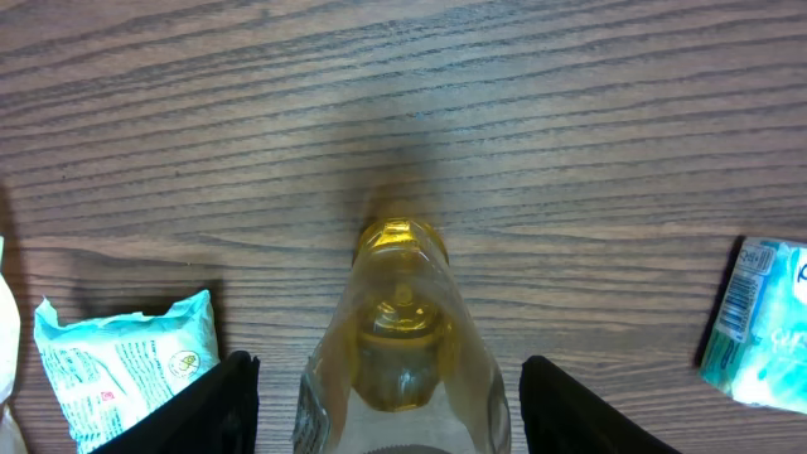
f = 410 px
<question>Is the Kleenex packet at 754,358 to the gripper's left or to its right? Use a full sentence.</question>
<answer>In this image, the Kleenex packet at 754,358 sits on the gripper's right.</answer>
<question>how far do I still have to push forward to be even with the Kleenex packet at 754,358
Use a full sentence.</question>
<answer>Ignoring sideways offset, the Kleenex packet at 754,358 is ahead of the fingertips along the tool axis by 71 millimetres.</answer>
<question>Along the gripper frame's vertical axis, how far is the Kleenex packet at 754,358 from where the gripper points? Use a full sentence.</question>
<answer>In the gripper's own frame, the vertical correction needed to align with the Kleenex packet at 754,358 is 60 millimetres down.</answer>
